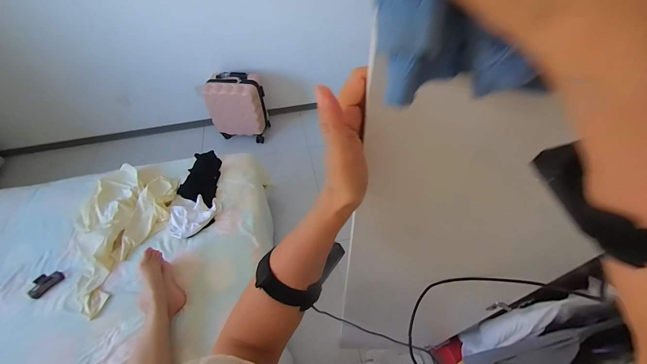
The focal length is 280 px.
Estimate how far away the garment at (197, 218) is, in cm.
116.9
